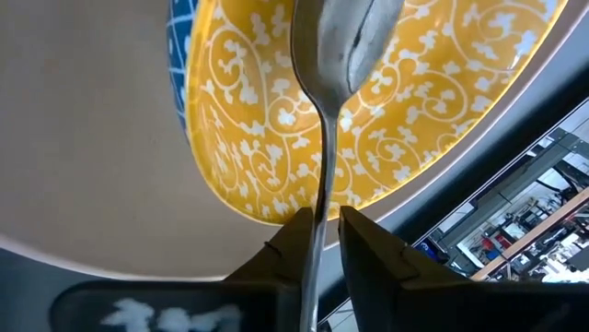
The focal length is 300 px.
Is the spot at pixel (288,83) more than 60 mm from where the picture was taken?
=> yes
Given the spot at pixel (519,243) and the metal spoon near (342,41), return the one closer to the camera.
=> the metal spoon near (342,41)
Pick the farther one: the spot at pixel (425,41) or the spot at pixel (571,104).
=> the spot at pixel (571,104)
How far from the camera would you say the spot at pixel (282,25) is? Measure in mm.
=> 97 mm
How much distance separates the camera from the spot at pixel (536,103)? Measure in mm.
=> 340 mm
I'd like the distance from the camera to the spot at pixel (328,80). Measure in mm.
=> 91 mm
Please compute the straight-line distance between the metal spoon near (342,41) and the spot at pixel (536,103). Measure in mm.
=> 368 mm
